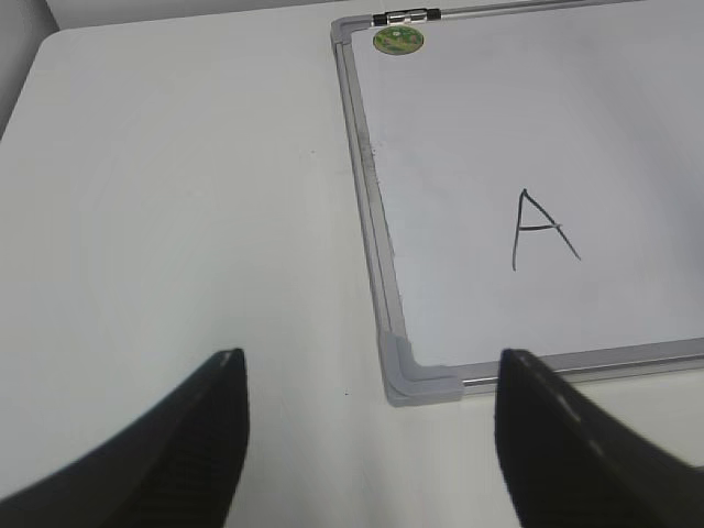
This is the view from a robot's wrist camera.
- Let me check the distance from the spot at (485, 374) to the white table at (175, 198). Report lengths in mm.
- 293 millimetres
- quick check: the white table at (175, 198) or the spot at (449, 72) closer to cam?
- the white table at (175, 198)
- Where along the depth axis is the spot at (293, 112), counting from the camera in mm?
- 535 millimetres
